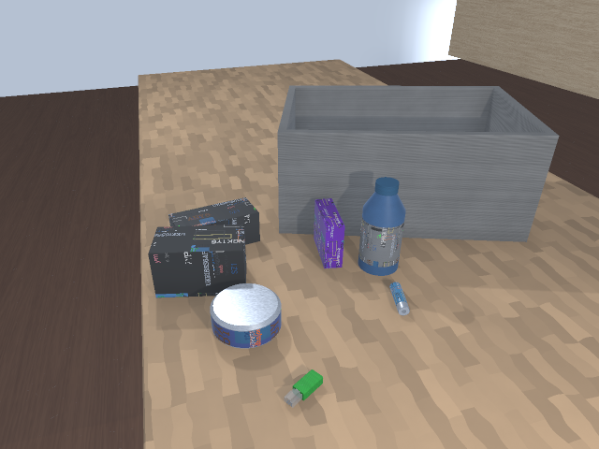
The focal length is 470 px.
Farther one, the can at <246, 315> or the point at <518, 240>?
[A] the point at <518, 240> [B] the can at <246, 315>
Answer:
[A]
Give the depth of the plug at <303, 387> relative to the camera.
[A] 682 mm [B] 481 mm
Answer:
[B]
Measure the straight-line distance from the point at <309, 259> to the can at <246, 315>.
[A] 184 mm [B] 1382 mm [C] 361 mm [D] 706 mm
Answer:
[A]
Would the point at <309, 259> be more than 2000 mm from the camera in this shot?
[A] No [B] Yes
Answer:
[A]
